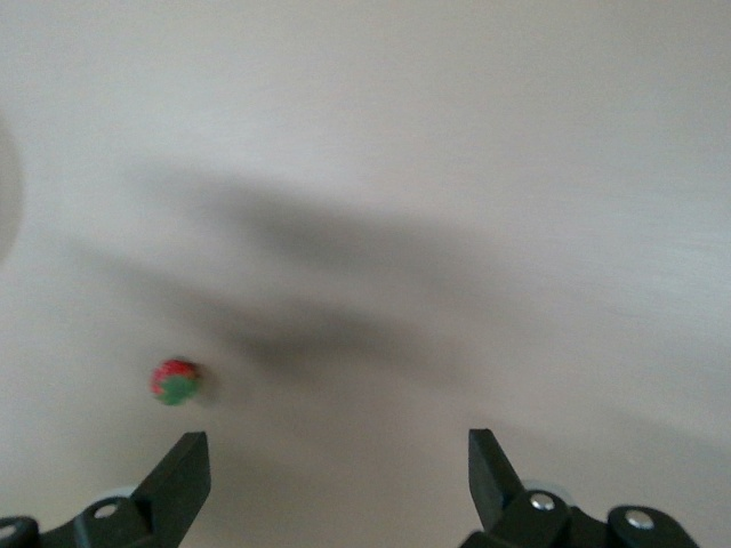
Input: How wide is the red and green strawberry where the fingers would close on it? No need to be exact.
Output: 0.03 metres
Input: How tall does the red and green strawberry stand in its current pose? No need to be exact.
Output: 0.02 metres
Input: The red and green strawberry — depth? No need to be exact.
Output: 0.32 metres
